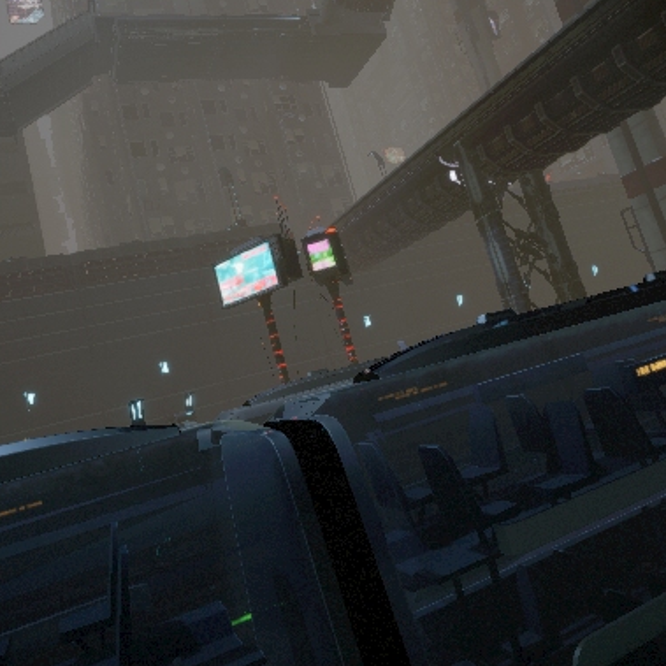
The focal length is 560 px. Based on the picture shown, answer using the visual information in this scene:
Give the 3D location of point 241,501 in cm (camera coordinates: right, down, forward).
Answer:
(-92, 162, 560)

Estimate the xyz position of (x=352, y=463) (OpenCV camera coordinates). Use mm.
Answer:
(125, 972, 4431)

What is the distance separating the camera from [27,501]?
9.06m

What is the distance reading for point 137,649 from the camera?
16.1 feet

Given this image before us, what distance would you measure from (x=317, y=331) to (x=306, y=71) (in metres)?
20.4

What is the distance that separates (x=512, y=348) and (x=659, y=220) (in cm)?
1472

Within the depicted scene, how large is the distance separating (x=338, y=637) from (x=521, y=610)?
12.6 ft

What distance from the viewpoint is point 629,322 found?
38907 mm

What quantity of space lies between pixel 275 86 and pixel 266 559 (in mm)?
44600

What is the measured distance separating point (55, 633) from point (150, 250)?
25.2 metres

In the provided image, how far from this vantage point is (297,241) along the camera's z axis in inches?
1732

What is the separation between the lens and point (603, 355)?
1732 centimetres

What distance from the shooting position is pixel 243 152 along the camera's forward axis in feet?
137

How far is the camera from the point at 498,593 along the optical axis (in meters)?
5.54

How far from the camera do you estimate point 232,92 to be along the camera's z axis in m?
43.8

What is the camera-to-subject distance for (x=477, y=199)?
20554mm

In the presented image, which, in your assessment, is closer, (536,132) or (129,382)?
(536,132)

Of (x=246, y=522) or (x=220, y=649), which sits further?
(x=246, y=522)

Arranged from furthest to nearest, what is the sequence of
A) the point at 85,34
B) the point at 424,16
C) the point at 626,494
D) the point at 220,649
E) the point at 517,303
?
the point at 424,16 > the point at 85,34 > the point at 517,303 > the point at 626,494 > the point at 220,649

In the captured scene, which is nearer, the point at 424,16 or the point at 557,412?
the point at 557,412

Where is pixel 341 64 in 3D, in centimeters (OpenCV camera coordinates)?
(56, -1948, 3925)

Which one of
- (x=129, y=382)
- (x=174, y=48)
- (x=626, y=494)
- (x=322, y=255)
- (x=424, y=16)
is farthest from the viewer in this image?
(x=424, y=16)

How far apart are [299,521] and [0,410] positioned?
981 inches
